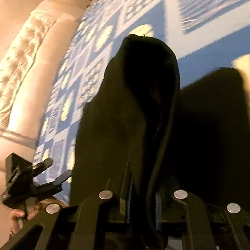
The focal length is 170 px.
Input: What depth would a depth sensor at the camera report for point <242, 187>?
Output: 115 mm.
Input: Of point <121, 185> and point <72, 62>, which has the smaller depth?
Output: point <121, 185>
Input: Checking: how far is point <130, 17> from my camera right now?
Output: Around 498 mm.
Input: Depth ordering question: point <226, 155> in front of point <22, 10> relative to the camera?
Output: Yes
